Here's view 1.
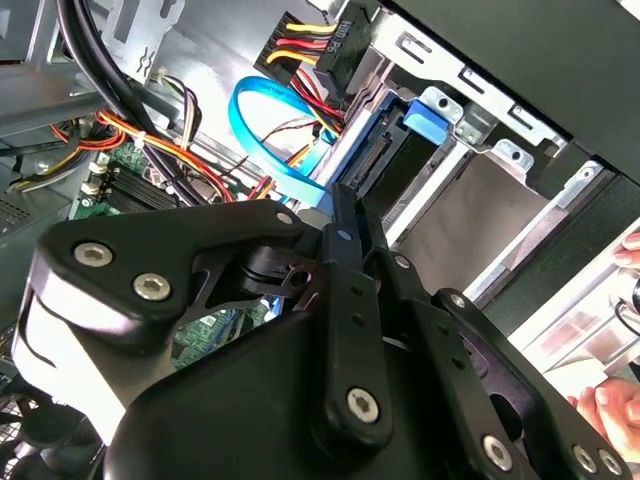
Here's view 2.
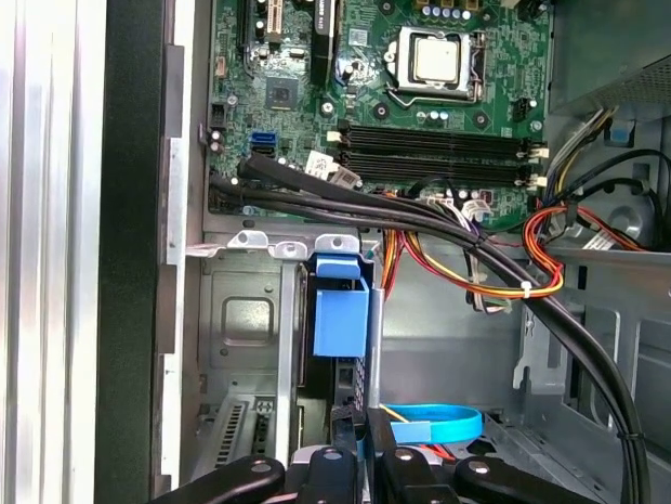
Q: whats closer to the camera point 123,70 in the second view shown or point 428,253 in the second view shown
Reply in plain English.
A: Point 123,70 in the second view shown sits closer.
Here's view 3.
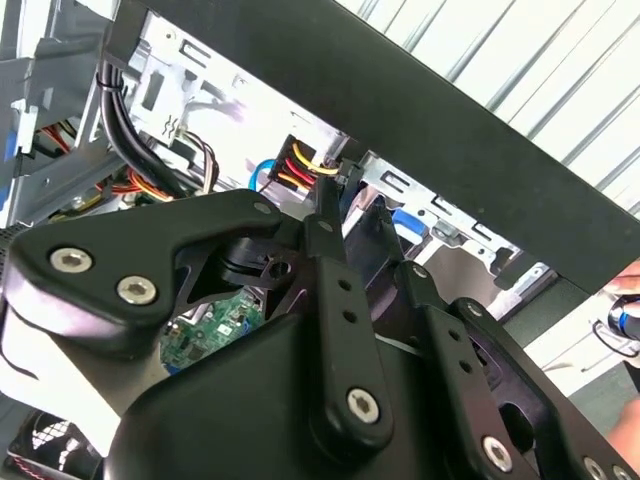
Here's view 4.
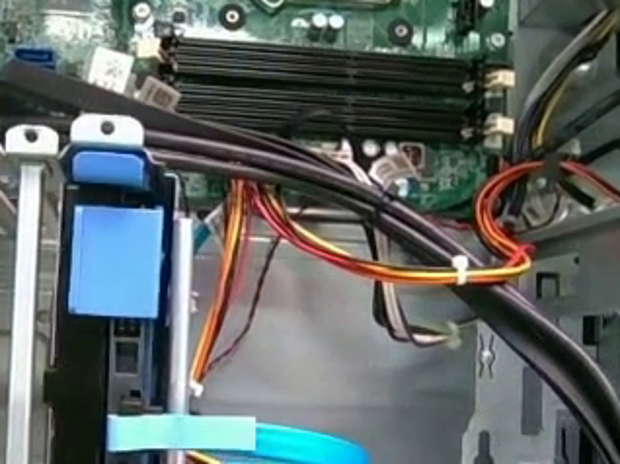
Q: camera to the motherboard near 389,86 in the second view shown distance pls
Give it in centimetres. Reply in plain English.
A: Around 30.7 cm.
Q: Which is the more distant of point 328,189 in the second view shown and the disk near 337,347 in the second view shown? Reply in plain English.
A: Point 328,189 in the second view shown, I'd say.
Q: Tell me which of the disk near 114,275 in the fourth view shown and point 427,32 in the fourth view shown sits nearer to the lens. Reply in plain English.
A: The disk near 114,275 in the fourth view shown is closest.
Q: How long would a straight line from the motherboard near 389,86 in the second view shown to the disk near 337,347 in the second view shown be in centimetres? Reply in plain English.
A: Close to 21.3 cm.
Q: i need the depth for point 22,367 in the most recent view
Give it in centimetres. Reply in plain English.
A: Maybe 17.4 cm.
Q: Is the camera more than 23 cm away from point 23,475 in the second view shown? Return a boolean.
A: true
